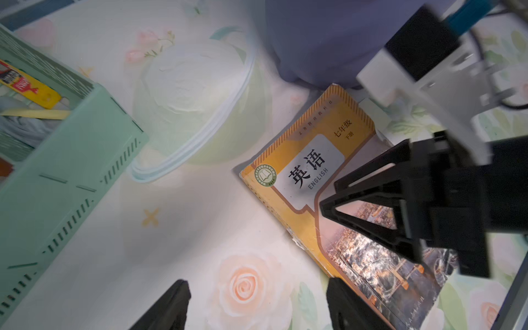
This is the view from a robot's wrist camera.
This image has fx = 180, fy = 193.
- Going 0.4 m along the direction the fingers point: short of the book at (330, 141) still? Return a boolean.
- false
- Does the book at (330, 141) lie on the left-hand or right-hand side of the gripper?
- right
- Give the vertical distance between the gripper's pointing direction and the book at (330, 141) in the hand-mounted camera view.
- 0.006 m up
